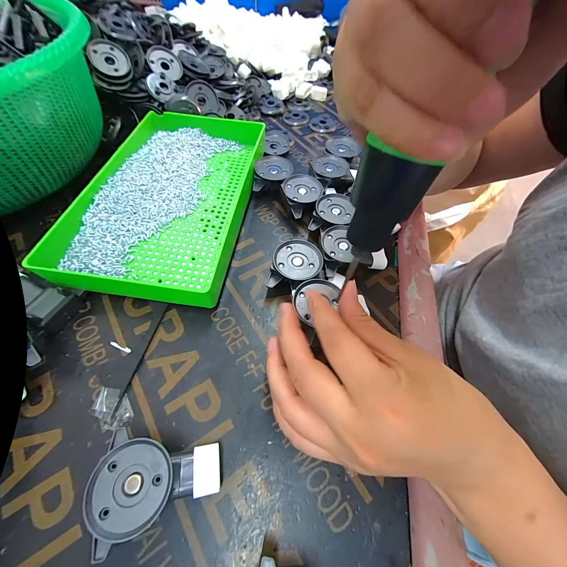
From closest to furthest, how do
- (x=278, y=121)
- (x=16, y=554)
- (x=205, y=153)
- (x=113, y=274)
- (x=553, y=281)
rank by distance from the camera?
1. (x=16, y=554)
2. (x=553, y=281)
3. (x=113, y=274)
4. (x=205, y=153)
5. (x=278, y=121)

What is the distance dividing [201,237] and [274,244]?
0.241 ft

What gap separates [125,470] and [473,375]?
27.4 cm

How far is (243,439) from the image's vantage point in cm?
17.2

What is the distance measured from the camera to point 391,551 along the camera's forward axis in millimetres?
148

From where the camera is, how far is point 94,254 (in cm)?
22.4

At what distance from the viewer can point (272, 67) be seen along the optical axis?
1.425 feet

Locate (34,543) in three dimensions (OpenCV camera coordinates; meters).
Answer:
(-0.141, 0.148, 0.143)

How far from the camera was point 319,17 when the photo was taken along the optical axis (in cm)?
54.5

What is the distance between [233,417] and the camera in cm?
18.0

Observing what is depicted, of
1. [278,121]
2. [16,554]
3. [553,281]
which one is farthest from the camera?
[278,121]

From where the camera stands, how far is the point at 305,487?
16.1cm

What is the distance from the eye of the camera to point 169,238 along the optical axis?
0.806 feet

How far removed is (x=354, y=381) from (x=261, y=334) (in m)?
0.10

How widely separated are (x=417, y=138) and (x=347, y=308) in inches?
4.14

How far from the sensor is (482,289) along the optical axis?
9.87 inches

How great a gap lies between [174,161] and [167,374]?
232 mm

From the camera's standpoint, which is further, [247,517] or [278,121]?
[278,121]

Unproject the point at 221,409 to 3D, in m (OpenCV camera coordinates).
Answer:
(-0.045, 0.092, 0.183)

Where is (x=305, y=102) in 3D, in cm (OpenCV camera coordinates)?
(3.6, -29.8, 41.5)

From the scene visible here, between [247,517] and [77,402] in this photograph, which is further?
[77,402]

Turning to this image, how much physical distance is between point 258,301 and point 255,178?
0.477ft

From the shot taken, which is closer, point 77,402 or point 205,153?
point 77,402
